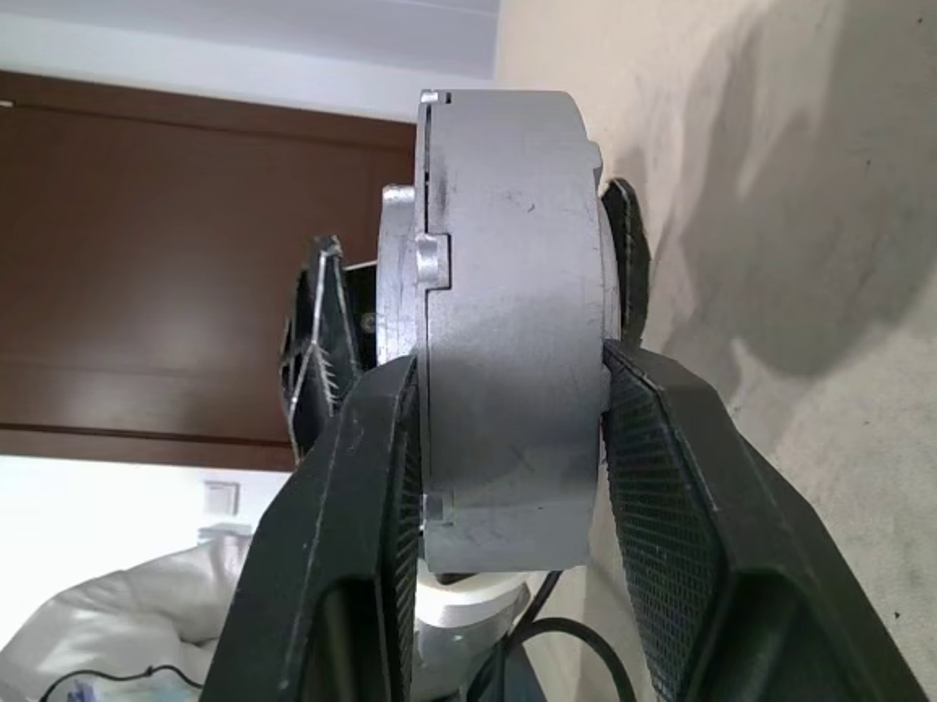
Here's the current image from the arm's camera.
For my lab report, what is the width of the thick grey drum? 4.0 cm
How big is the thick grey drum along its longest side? 8.2 cm
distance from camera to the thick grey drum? 9.1 cm
